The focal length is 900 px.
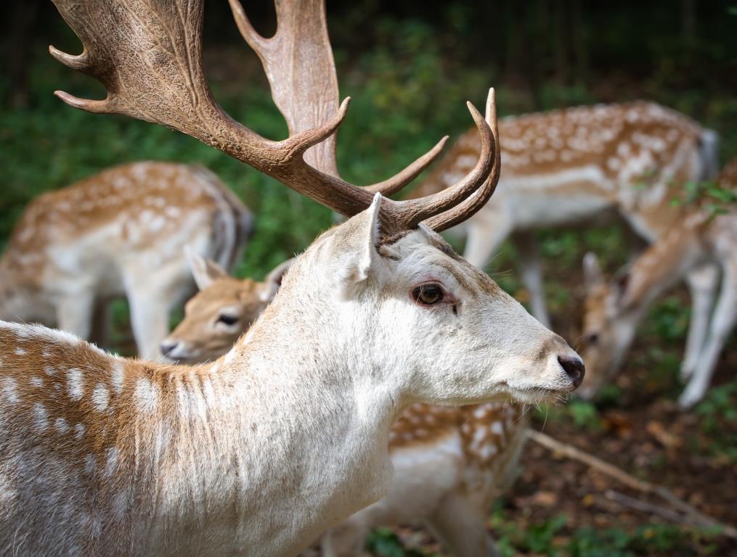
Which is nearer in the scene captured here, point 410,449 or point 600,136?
point 410,449

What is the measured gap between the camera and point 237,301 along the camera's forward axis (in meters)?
3.88

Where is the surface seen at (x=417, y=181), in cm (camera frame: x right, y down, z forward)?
(47, -94, 869)

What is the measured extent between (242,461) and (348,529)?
1.27m

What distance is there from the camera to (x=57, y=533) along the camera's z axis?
208cm

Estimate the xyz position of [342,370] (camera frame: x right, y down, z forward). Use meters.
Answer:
(-0.07, 0.24, 2.35)

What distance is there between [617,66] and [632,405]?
28.6 feet

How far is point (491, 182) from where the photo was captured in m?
2.56

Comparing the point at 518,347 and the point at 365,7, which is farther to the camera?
the point at 365,7

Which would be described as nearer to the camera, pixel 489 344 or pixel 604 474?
pixel 489 344

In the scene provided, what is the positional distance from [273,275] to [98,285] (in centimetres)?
240

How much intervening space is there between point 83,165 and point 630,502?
5.98 m

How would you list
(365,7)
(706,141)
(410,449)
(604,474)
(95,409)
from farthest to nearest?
(365,7) > (706,141) > (604,474) > (410,449) > (95,409)

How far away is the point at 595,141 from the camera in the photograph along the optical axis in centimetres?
710

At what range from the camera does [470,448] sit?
12.1 feet

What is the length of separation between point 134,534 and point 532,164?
5472 mm

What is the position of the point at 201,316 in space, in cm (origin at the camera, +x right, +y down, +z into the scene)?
(-72, 16, 384)

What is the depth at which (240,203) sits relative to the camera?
5.90m

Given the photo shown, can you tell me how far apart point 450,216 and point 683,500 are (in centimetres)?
302

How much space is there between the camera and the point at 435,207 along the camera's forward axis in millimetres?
2469

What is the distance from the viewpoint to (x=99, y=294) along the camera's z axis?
19.2 ft

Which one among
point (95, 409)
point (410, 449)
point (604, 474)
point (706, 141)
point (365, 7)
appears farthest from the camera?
point (365, 7)

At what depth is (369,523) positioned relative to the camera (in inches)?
136
